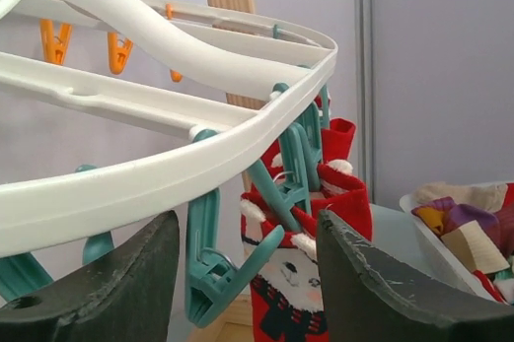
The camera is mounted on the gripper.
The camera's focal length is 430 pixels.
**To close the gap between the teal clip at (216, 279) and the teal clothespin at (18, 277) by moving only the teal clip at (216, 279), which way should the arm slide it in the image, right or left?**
left

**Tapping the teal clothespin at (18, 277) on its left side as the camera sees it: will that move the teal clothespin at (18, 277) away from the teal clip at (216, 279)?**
no

